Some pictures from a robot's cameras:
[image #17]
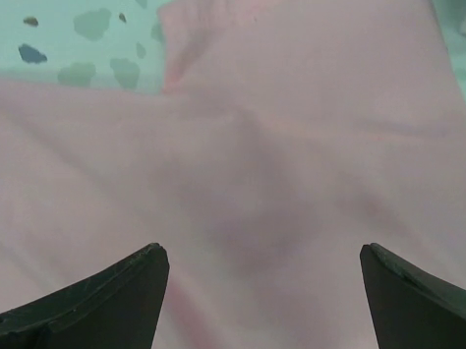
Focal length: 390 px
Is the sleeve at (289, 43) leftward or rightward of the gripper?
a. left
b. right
b.
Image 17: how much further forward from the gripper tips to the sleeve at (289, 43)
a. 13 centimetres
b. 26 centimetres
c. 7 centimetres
a.
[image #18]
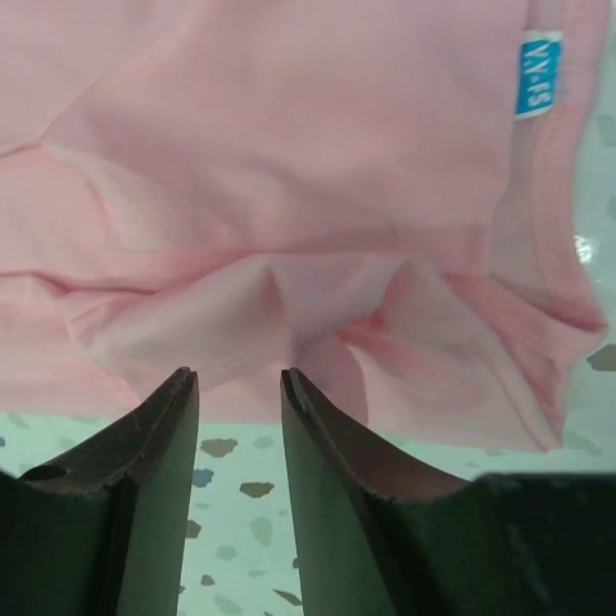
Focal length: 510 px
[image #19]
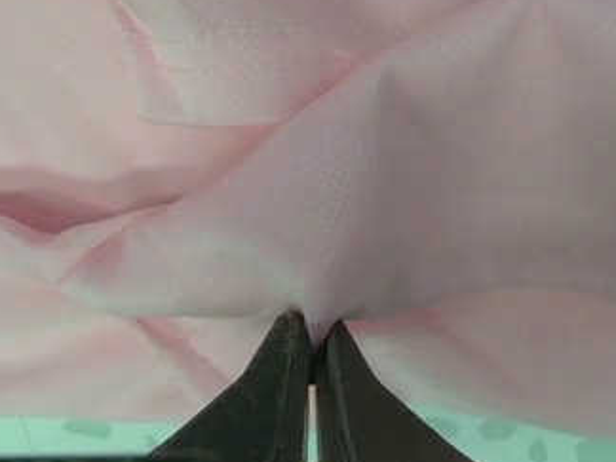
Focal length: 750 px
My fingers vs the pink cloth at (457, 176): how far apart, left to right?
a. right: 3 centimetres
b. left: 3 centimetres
a.
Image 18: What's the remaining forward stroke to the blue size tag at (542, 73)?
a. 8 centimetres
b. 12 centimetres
a.
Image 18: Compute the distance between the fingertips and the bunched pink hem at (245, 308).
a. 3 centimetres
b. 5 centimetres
b.
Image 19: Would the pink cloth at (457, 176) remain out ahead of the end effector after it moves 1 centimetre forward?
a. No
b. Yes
b.
